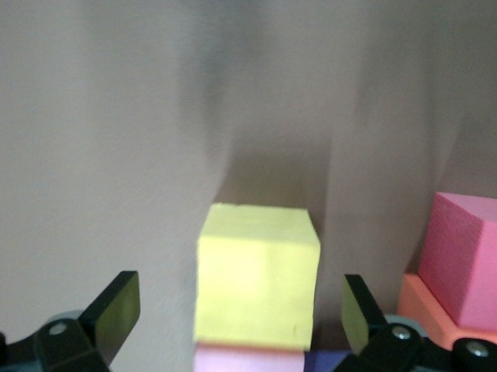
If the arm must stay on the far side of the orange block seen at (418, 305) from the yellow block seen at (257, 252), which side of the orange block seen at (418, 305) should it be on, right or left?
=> right
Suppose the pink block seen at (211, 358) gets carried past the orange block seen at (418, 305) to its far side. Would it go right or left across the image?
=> right
